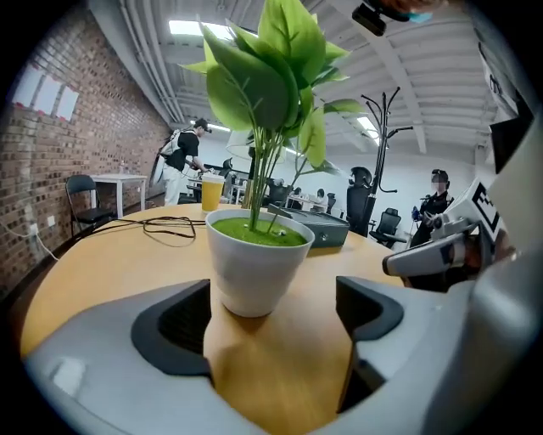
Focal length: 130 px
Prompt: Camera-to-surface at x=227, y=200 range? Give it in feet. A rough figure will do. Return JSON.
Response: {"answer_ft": 15}

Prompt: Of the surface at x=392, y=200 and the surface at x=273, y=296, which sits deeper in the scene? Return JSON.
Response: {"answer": "surface at x=392, y=200"}

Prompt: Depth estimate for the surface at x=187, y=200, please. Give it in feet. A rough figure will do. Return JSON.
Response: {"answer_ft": 5}

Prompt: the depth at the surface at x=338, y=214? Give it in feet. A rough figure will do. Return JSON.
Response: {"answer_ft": 11}

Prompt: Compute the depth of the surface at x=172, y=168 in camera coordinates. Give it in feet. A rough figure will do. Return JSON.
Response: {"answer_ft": 4}

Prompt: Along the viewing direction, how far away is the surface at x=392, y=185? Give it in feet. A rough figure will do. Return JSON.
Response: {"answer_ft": 8}

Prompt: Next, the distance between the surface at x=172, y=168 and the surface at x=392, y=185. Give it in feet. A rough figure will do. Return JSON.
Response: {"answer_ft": 15}

